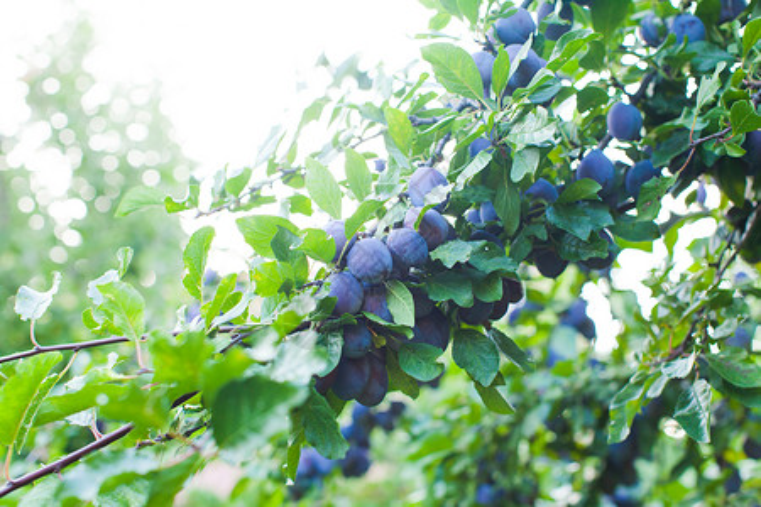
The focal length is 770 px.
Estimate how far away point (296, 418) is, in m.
0.614
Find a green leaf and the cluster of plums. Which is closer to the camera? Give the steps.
Green leaf: pixel (252, 411), depth ~ 46.7 cm
Cluster of plums: pixel (372, 291), depth ~ 65.2 cm
Depths: 46.7 < 65.2
Closer: green leaf
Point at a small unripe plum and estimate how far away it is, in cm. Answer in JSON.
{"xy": [374, 384], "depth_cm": 65.0}
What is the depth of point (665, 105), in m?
0.843
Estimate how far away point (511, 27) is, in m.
0.763
